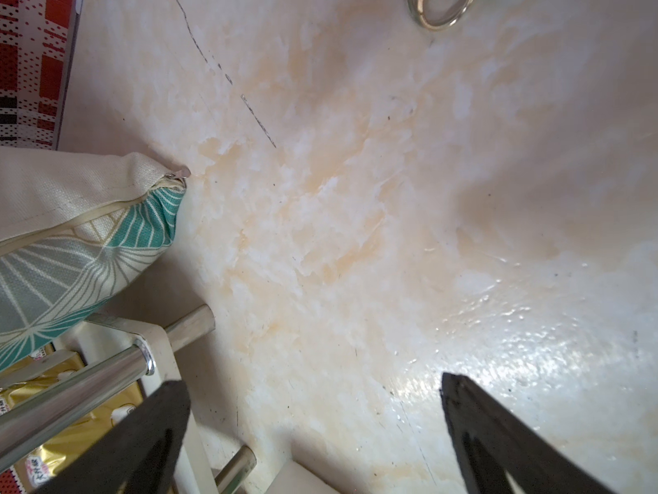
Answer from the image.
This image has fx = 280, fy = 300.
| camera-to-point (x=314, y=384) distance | 22.6 cm. |
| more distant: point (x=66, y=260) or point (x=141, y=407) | Point (x=66, y=260). |
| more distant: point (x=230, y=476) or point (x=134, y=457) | Point (x=230, y=476). |
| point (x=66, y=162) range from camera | 21.2 cm. |
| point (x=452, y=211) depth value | 14.1 cm. |
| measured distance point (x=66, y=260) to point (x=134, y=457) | 19.5 cm. |
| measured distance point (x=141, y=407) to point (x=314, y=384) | 16.7 cm. |
